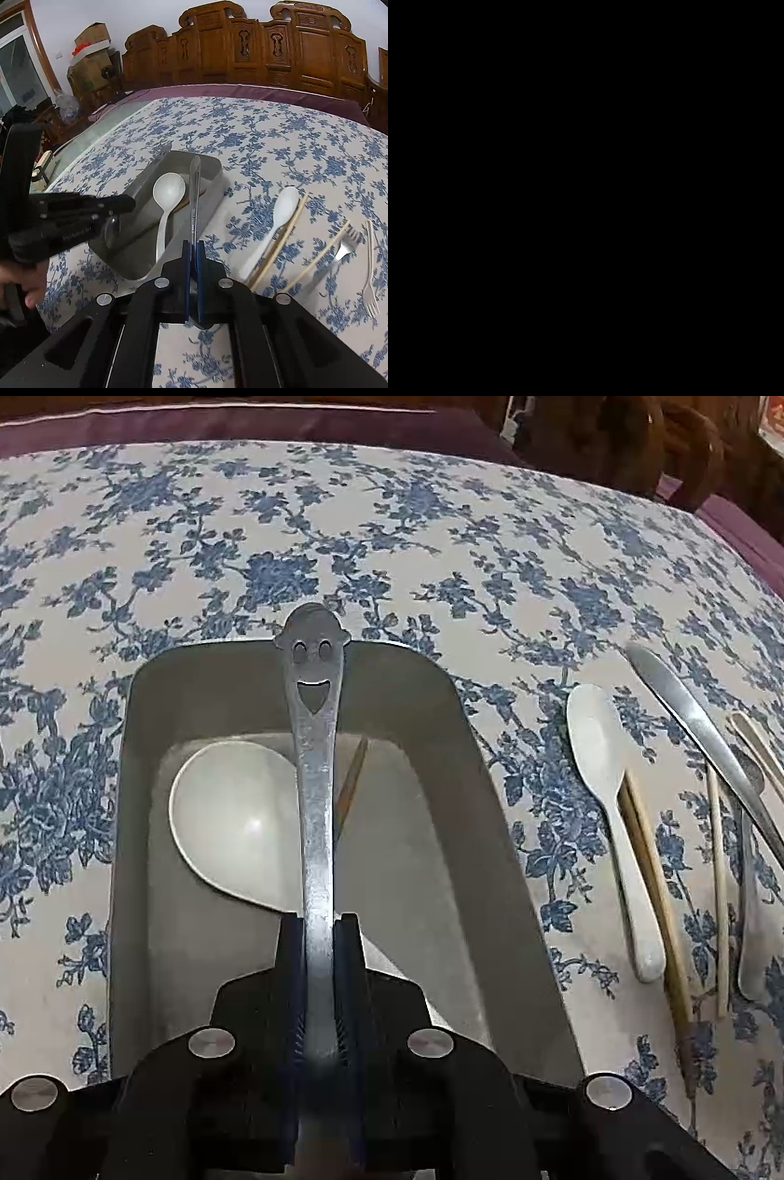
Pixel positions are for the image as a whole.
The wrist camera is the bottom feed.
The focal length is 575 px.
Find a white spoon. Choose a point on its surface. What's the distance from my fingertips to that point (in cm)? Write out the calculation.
Where the fingertips would meet: at (319, 938), depth ≈ 13.1 cm
White spoon: at (233, 822), depth ≈ 20.0 cm
Ahead = object depth - fingertip depth = 20.0 - 13.1 = 6.9 cm
Right of the fingertips ≈ -3.0 cm
Down from the fingertips ≈ -2.3 cm
Distance = sqrt(ahead^2 + right^2 + down^2) = sqrt(6.9^2 + (-3.0)^2 + (-2.3)^2) = 7.9 cm
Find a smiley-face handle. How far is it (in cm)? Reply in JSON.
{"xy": [315, 733], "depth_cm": 15.0}
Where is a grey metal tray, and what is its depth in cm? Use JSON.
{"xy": [499, 892], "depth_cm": 18.9}
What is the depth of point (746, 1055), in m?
0.182
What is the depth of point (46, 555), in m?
0.340
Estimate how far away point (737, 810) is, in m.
0.270
